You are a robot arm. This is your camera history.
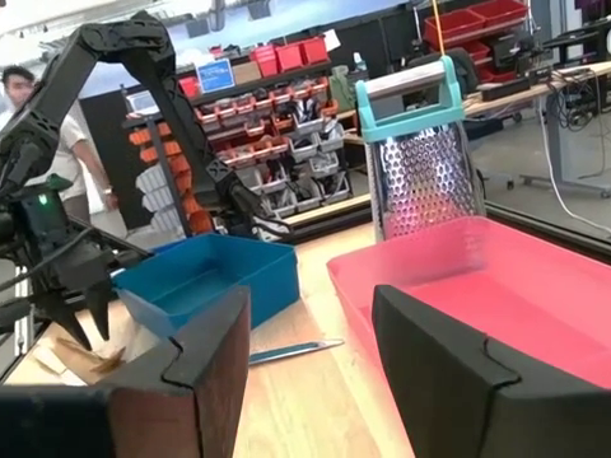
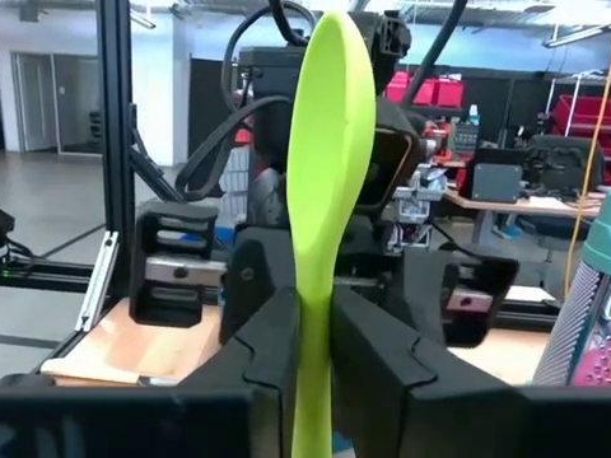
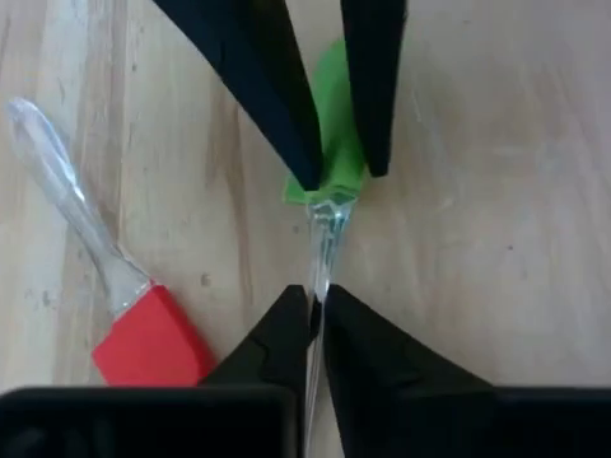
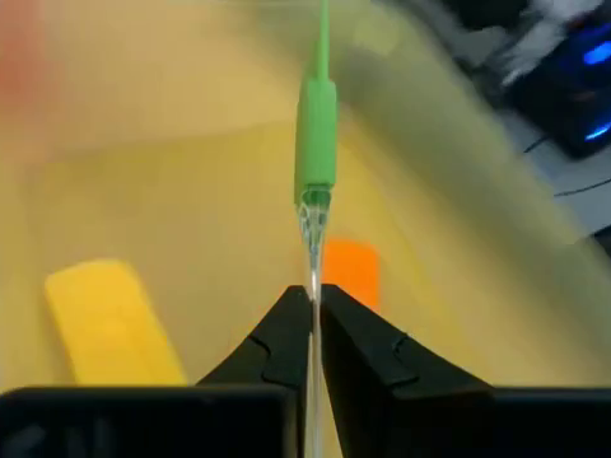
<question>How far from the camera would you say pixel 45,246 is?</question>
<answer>5.7 inches</answer>
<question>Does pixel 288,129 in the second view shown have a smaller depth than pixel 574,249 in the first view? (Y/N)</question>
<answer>Y</answer>
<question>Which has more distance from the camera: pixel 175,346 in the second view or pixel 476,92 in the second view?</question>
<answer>Pixel 476,92 in the second view</answer>
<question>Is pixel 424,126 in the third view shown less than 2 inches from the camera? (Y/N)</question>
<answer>N</answer>
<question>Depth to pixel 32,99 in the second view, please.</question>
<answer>160.2 inches</answer>
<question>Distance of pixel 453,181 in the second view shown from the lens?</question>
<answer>87.9 inches</answer>
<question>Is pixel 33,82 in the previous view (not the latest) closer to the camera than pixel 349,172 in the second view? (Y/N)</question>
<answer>N</answer>
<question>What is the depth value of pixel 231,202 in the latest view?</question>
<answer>7.3 inches</answer>
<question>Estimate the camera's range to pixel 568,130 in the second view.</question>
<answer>141.9 inches</answer>
